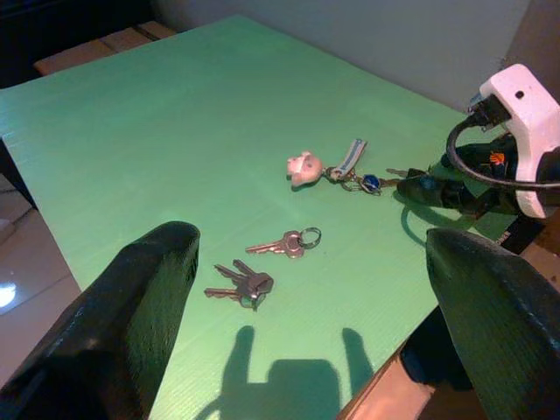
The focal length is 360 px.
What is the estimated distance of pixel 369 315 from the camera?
282 mm

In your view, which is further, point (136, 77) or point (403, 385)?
point (403, 385)

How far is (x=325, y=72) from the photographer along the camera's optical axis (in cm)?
53.3

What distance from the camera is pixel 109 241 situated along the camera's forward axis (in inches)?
12.88

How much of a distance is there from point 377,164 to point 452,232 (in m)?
0.31

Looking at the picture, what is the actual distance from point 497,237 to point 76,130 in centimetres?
49.0

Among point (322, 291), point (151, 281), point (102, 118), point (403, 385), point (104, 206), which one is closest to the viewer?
point (151, 281)

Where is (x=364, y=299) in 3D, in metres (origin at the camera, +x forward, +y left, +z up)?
(0.290, -0.067, -0.072)

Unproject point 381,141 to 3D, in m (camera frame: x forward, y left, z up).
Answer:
(0.419, -0.118, 0.084)

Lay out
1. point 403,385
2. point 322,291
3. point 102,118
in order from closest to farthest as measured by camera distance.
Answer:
point 322,291 < point 102,118 < point 403,385

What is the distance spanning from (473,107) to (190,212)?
260 millimetres

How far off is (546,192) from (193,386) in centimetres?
27.6

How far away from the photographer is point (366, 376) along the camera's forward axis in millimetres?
253

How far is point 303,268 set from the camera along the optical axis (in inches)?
12.16

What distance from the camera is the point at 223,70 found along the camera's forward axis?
54.0cm

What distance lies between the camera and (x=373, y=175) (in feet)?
1.21

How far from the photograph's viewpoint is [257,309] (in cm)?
28.4

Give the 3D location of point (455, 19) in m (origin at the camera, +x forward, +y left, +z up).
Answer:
(0.404, -0.200, 0.223)

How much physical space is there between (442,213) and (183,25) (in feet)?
2.63

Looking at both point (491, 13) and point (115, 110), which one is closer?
point (491, 13)

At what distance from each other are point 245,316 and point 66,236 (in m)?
0.19

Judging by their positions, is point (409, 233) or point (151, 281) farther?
point (409, 233)

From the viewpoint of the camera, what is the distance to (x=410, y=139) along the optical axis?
16.57 inches
